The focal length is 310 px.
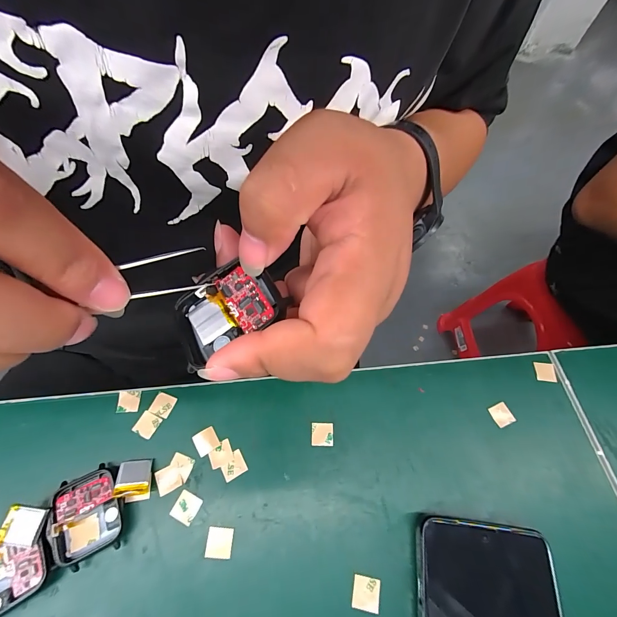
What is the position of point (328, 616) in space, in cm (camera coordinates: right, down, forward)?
(1.2, 17.6, 17.7)

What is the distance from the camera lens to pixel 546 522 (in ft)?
0.673

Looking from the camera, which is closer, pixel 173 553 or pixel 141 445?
pixel 173 553

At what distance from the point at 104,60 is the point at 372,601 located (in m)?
0.307

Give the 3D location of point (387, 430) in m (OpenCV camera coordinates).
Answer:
(0.058, 0.090, 0.227)

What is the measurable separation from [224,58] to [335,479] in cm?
24.5

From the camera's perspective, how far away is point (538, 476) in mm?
215

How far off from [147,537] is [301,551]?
0.312ft

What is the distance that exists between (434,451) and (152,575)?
19.4cm

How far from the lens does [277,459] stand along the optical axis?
0.214 metres

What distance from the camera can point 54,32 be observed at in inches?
4.84

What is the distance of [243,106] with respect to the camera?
0.152m

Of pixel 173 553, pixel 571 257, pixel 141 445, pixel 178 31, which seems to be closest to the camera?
pixel 178 31

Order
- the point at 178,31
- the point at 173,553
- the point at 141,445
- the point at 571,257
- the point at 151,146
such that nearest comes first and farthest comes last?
1. the point at 178,31
2. the point at 151,146
3. the point at 173,553
4. the point at 141,445
5. the point at 571,257

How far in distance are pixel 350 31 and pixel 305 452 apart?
0.795 ft

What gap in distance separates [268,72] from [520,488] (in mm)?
293

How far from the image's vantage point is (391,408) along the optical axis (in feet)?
0.767

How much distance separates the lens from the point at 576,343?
1.952 ft

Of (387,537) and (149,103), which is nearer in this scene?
(149,103)

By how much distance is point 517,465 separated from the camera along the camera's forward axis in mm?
219

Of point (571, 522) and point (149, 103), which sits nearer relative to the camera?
point (149, 103)

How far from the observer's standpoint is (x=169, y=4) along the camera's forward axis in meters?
0.122

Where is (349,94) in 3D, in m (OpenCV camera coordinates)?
(0.022, -0.113, 0.163)
